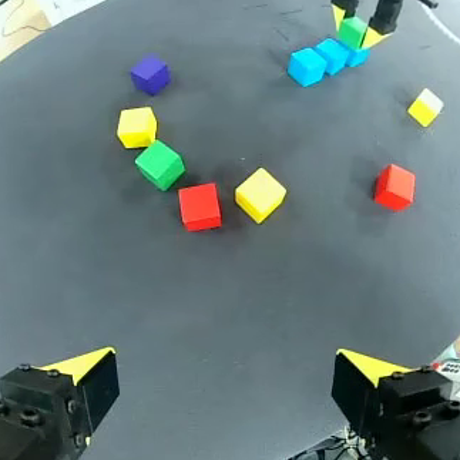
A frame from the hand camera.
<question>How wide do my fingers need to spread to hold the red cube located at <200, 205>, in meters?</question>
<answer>about 0.030 meters</answer>
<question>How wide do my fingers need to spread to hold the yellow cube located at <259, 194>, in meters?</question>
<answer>about 0.036 meters</answer>
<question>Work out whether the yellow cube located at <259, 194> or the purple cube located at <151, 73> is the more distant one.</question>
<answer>the purple cube</answer>
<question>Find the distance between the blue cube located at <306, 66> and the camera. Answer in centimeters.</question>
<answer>about 27.3 centimeters</answer>
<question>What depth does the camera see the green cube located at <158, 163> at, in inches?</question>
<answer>about 9.8 inches</answer>
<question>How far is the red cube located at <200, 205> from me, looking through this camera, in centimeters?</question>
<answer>about 24.0 centimeters</answer>
